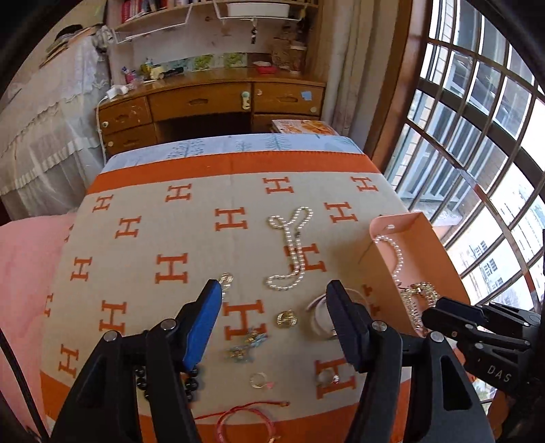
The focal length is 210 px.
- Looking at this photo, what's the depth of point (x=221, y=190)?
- About 34.2 cm.
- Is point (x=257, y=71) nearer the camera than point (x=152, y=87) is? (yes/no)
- No.
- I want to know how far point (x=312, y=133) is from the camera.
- About 73.4 cm.
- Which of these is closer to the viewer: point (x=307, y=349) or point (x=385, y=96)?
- Point (x=307, y=349).
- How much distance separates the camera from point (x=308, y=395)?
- About 16.4 cm.
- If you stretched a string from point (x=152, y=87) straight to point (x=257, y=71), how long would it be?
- About 55.5 cm.
